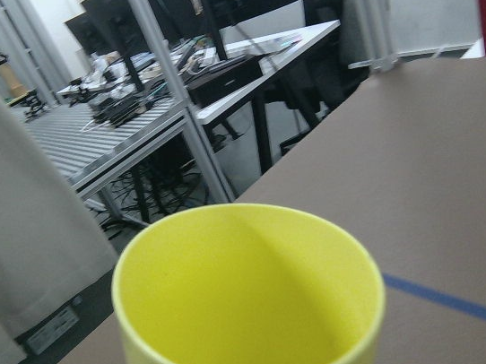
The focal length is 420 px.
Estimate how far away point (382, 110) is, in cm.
56.1
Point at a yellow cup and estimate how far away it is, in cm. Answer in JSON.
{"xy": [222, 287], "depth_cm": 16.2}
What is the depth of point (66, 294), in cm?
95.5
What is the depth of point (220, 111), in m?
1.149
